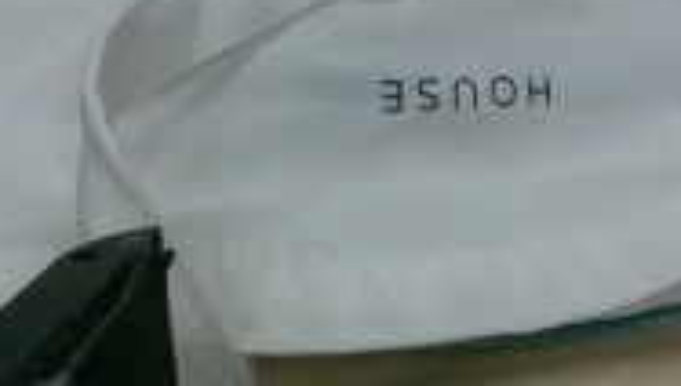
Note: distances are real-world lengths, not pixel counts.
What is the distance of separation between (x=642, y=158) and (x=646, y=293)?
0.05 m

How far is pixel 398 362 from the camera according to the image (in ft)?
0.65

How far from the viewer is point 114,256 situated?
0.304 feet

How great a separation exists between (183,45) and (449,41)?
2.83 inches

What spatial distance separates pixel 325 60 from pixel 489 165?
0.05m

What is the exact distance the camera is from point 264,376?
0.642 ft

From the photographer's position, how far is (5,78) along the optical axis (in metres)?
0.21

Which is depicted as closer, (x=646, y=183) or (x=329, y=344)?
(x=329, y=344)

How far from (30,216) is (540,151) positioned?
0.13 metres

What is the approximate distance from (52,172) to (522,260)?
4.58 inches

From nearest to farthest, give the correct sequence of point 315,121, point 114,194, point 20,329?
point 20,329
point 114,194
point 315,121

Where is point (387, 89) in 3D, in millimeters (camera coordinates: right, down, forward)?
(13, -28, 214)

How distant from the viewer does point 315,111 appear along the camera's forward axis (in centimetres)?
21.0

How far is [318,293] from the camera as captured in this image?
187 millimetres

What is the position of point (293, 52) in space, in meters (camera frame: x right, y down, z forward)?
(-0.012, -0.037, 0.213)

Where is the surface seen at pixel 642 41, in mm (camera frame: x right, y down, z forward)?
(91, -46, 232)

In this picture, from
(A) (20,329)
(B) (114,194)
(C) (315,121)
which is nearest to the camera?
(A) (20,329)

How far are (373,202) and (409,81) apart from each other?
3.6 centimetres

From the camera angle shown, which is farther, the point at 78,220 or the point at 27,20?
the point at 27,20

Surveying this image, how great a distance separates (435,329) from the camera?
0.600ft

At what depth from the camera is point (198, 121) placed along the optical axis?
0.672ft

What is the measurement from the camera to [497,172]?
0.21m
